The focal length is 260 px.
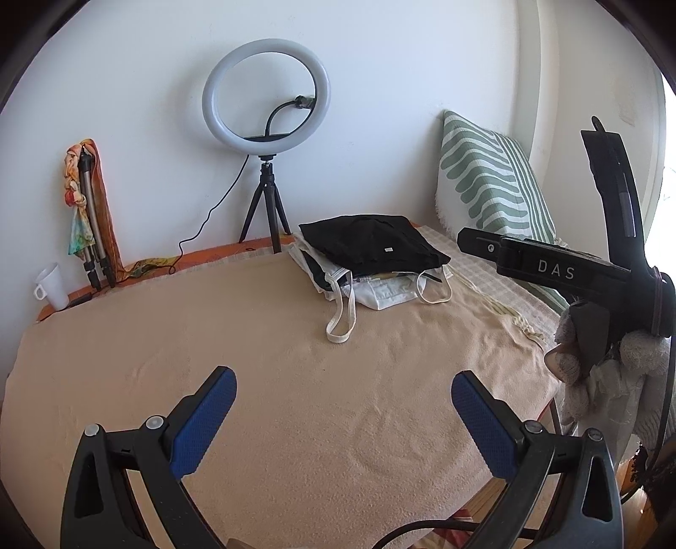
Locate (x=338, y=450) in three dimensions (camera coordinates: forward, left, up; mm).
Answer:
(229, 3, -161)

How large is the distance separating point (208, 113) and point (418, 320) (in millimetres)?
523

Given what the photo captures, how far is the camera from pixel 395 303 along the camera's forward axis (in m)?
0.427

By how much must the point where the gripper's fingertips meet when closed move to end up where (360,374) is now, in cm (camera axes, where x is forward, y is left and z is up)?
(18.1, -2.4, -6.8)

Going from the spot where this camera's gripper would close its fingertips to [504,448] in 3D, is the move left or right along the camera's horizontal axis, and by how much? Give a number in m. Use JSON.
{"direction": "right", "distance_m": 0.052}

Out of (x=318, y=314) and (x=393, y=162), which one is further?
(x=393, y=162)

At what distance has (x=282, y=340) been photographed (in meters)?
0.347

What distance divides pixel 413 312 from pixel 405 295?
34 millimetres

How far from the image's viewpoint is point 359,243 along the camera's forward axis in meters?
0.417

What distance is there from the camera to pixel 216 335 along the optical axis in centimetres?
34.2

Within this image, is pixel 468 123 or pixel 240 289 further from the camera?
pixel 468 123

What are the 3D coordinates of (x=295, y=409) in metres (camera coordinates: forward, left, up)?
(0.265, 0.051, -0.131)

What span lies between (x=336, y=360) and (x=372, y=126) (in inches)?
23.62

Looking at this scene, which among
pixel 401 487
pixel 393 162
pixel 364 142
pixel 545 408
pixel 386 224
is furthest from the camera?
pixel 393 162

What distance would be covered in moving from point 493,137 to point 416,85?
0.407m

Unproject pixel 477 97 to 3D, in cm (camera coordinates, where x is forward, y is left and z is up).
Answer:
(66.9, -51.0, 73.1)

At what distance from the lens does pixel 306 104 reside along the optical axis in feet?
1.426

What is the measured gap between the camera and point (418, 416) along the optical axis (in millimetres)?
265

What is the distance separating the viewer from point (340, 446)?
0.233 metres

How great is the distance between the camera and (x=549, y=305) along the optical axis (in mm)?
509

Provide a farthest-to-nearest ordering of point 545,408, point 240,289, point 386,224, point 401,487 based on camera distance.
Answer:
point 386,224, point 240,289, point 545,408, point 401,487

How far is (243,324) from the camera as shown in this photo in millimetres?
365

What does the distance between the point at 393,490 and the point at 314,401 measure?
13.3 centimetres

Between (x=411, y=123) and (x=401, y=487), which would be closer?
(x=401, y=487)

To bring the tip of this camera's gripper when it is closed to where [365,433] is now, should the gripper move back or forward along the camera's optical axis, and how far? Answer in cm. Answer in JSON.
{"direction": "forward", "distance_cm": 11.6}

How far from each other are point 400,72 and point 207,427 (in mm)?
824

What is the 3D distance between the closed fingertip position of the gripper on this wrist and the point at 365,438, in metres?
0.165
